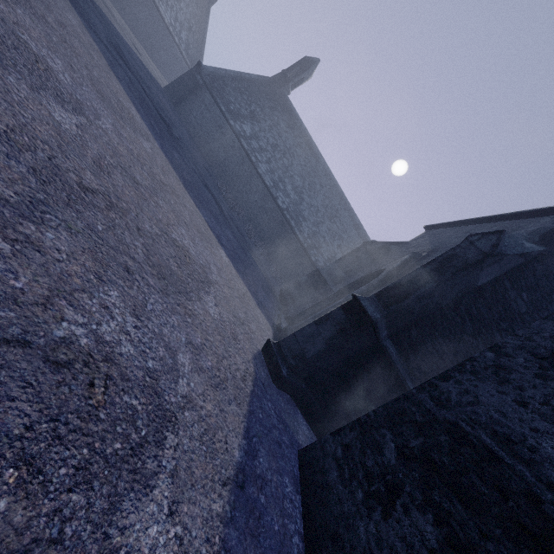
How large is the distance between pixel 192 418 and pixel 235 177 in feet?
65.6

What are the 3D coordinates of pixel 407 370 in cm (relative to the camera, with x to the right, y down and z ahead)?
(306, 221, 651)

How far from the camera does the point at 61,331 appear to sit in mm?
1920

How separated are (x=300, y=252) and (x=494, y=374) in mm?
17246

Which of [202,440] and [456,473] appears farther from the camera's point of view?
[456,473]

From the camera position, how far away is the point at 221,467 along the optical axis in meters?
2.67

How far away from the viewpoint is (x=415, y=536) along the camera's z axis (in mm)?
2734

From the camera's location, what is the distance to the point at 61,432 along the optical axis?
1565 mm

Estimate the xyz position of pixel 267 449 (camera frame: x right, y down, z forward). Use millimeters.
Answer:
(-124, 2356, 3779)

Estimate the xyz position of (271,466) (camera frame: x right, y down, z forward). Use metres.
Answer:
(-0.07, 2.47, 3.61)

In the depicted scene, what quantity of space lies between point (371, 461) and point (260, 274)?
32.2ft

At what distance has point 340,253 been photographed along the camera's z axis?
23.2 meters

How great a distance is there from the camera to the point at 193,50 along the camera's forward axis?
97.5 feet

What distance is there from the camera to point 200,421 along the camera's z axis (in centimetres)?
277

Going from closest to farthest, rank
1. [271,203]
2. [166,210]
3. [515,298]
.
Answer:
[166,210], [515,298], [271,203]

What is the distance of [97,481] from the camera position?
5.24 ft

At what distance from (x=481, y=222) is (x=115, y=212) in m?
10.4

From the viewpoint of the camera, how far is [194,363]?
10.7 feet

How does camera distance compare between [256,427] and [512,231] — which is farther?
[512,231]

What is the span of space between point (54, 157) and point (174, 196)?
367cm

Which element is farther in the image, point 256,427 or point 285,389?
point 285,389

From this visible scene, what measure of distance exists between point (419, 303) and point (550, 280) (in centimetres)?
323

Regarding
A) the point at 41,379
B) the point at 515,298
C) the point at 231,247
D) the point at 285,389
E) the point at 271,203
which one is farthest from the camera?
the point at 271,203
